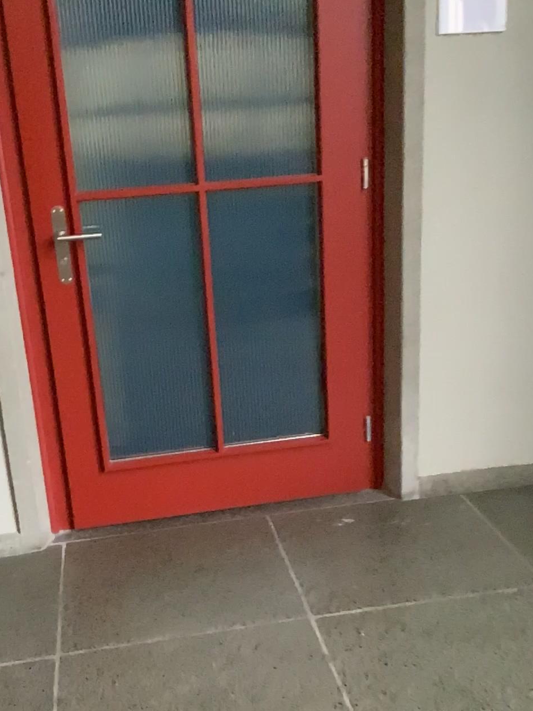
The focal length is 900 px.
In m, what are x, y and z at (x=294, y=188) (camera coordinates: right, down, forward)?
(0.09, -0.52, 2.86)

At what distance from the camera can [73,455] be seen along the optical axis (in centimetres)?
294

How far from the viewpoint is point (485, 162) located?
114 inches

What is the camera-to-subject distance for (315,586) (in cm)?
262

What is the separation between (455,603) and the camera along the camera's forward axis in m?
2.50

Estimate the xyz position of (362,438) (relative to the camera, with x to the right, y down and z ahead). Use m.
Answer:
(0.33, 0.29, 3.14)

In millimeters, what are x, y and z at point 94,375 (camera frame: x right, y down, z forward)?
(-545, 61, 2866)

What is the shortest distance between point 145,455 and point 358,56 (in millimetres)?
1425

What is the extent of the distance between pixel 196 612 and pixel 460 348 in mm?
1254

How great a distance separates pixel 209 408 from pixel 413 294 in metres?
0.77

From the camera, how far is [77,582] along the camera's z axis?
2.69 m

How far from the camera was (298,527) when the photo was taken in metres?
2.97

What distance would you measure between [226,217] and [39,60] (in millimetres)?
706

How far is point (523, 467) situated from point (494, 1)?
155cm

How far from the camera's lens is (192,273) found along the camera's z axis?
2857 mm

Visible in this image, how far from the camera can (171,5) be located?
2698mm

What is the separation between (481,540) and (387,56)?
1.50 meters

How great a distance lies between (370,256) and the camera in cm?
295
